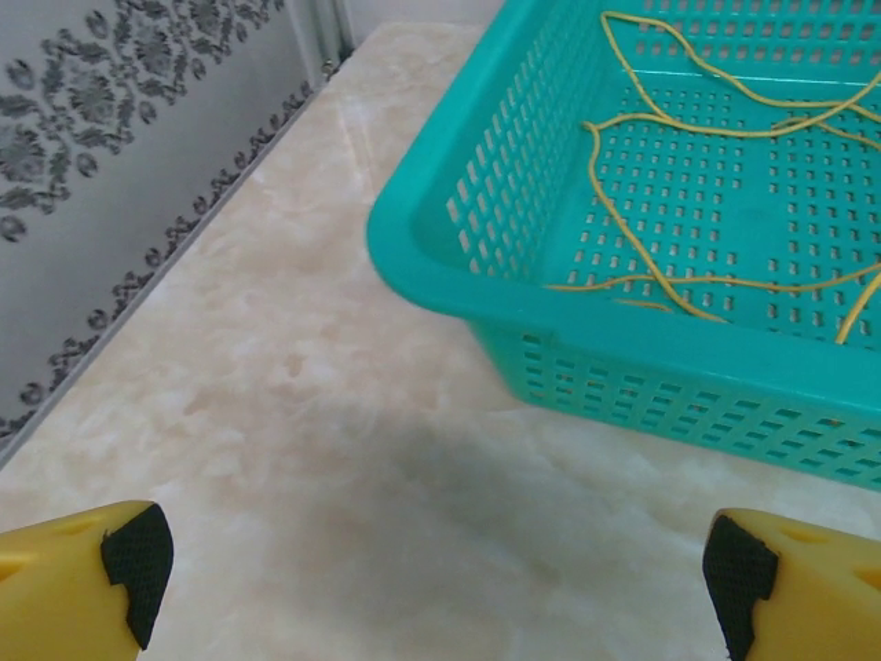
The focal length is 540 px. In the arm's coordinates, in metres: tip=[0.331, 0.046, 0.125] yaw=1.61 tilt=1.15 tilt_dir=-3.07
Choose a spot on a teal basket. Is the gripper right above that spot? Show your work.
Teal basket: pixel (487, 216)
Going straight down, the gripper lands at: (464, 651)
Offset right in the picture ≈ 0.017 m
Offset up in the picture ≈ 0.135 m
Picture right, in the arm's axes = (cos(yaw), sin(yaw)) = (cos(1.61), sin(1.61)) = (-0.039, 0.999)
Picture up, in the arm's axes = (-sin(yaw), cos(yaw)) = (-0.999, -0.039)
Move = offset right × picture right + offset up × picture up = 0.017 × (-0.039, 0.999) + 0.135 × (-0.999, -0.039) = (-0.136, 0.012) m
New position = tip + move = (0.331, 0.046) + (-0.136, 0.012) = (0.195, 0.058) m
Length of the move = √((-0.136)² + 0.012²) = 0.137 m
Lined up (within 0.02 m)? 0.137 ≥ 0.02, so no
